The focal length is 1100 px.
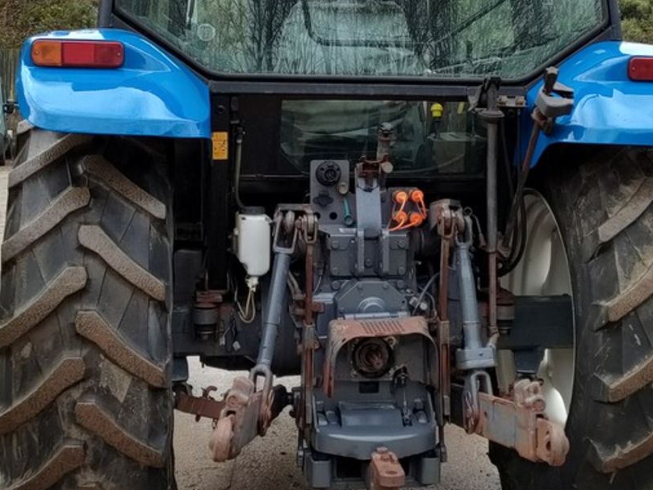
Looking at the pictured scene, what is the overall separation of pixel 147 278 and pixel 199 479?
1.65m

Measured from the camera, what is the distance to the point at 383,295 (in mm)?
3093

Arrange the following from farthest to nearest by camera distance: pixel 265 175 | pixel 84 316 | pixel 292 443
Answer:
pixel 292 443, pixel 265 175, pixel 84 316

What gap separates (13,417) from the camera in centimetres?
281

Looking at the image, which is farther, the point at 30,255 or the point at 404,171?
the point at 404,171

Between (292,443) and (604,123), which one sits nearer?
(604,123)

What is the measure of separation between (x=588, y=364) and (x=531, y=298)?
0.29 metres

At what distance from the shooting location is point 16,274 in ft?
9.32

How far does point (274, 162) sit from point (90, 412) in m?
0.96

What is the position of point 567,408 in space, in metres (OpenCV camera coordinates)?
(0.71, 0.48, 3.27)

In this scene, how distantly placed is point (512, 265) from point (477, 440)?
150 centimetres

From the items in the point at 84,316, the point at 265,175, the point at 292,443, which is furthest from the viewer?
the point at 292,443

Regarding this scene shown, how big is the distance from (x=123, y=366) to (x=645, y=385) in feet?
4.48

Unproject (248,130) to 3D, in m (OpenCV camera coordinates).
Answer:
(-0.23, -0.34, 3.27)

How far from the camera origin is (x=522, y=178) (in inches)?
127

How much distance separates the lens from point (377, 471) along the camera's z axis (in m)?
2.82

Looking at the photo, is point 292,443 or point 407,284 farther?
point 292,443

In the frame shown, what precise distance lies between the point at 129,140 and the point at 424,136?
0.92 meters

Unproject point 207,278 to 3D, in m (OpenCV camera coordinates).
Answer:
(-0.36, 0.10, 3.34)

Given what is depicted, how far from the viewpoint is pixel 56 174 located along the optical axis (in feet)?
9.69

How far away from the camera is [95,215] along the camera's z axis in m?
2.90

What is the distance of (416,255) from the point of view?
3.27 m

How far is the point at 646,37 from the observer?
30059 mm
